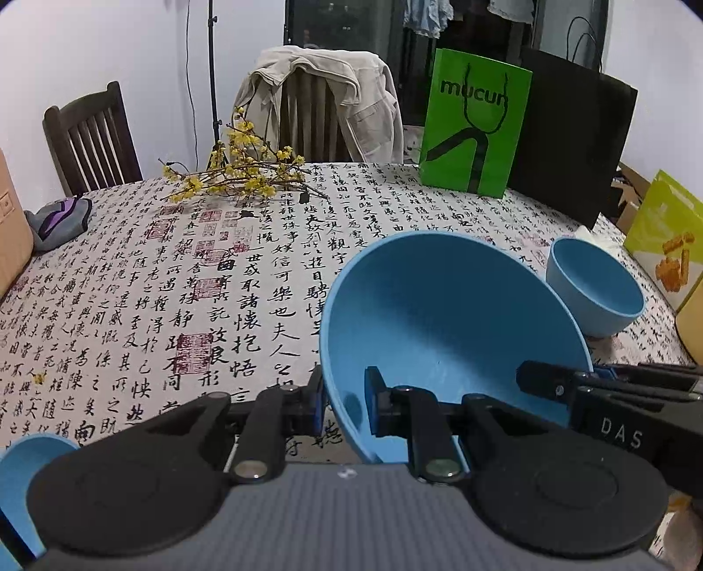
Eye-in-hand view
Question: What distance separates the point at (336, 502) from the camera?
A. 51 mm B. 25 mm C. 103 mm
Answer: A

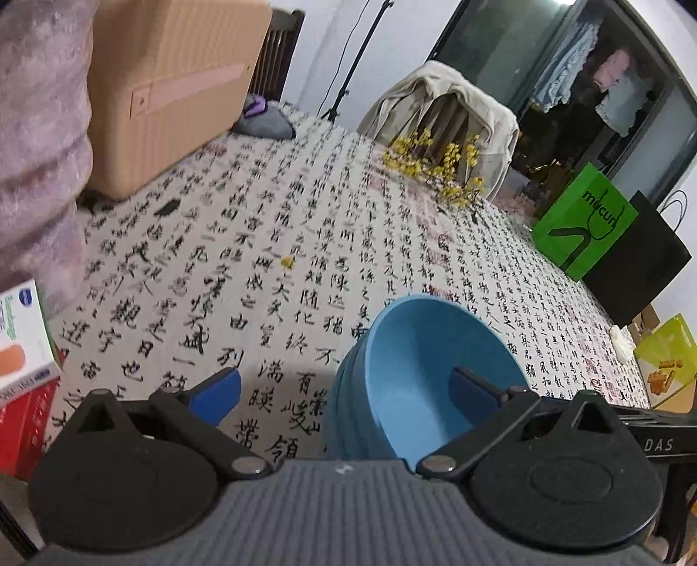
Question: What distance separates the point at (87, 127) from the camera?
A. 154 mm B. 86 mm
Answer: A

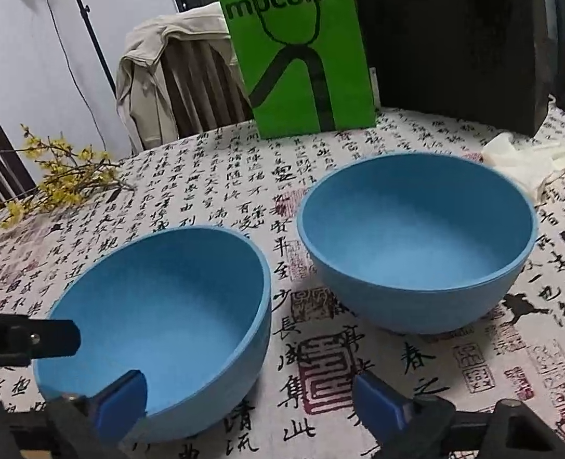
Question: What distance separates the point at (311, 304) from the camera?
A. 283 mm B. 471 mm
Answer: A

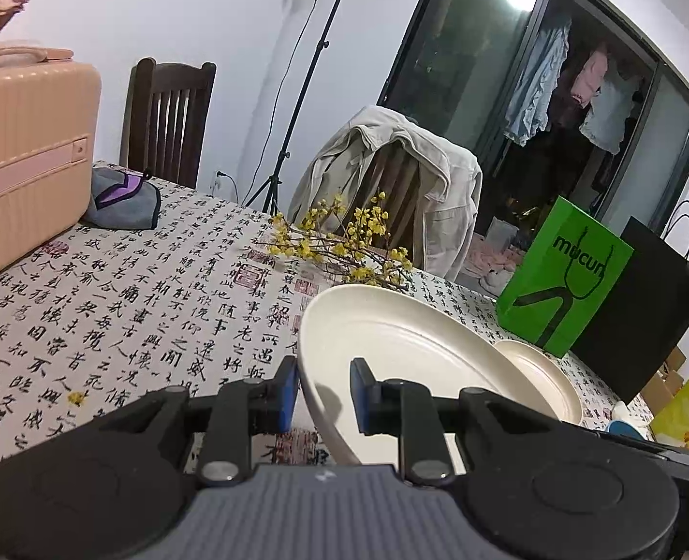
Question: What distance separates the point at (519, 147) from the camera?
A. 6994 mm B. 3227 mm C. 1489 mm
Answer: B

